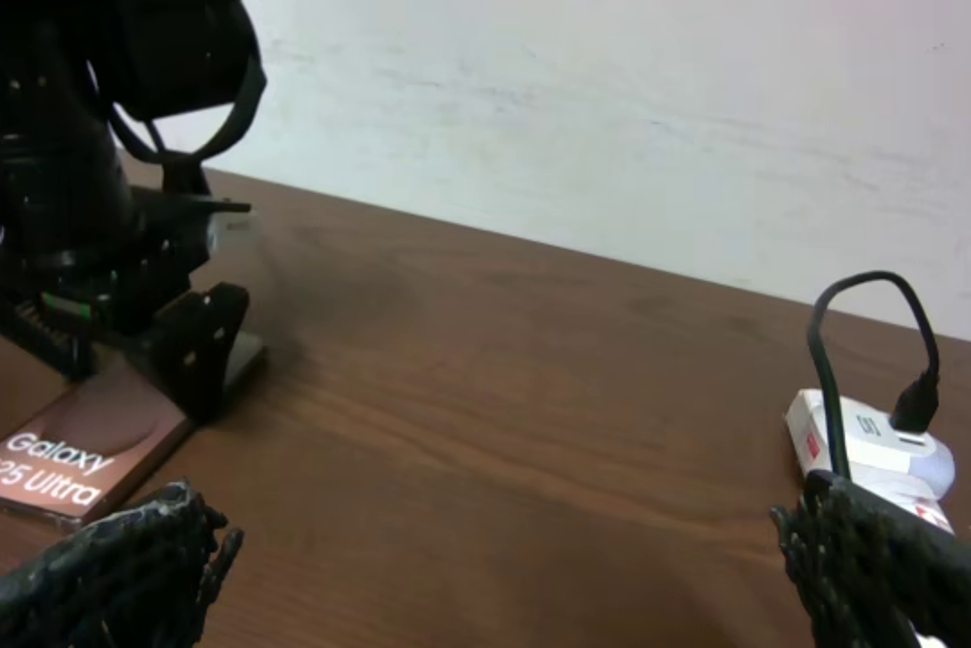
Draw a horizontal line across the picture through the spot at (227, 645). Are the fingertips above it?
yes

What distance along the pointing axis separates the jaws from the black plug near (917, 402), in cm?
about 19.2 cm

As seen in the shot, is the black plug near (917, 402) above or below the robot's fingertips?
above

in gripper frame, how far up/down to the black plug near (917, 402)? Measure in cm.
down: 9.6 cm

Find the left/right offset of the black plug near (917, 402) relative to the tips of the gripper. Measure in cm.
right: 22.9 cm

